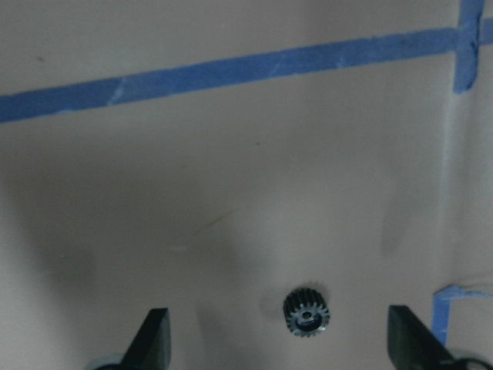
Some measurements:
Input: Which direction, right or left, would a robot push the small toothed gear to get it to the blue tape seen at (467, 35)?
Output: Right.
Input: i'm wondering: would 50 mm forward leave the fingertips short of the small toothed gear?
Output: No.
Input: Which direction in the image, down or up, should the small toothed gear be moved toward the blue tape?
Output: Up.
